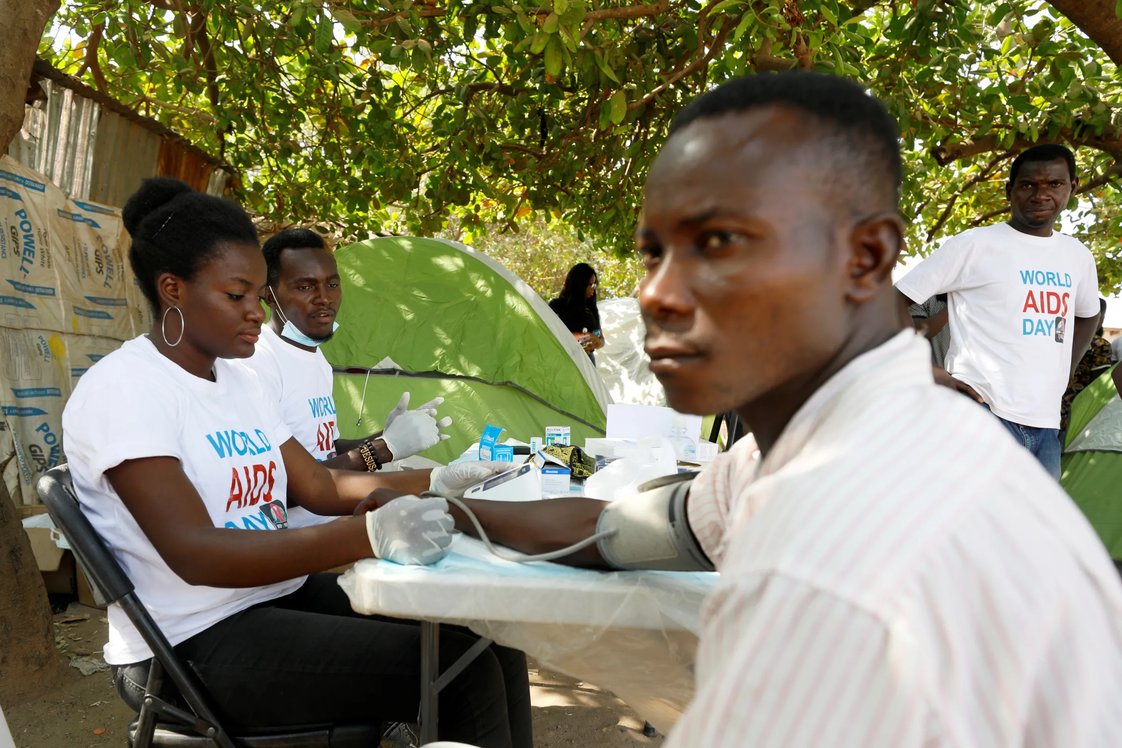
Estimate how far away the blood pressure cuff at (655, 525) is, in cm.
112.2
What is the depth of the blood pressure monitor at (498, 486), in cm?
175.6
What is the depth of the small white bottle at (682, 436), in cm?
248.4
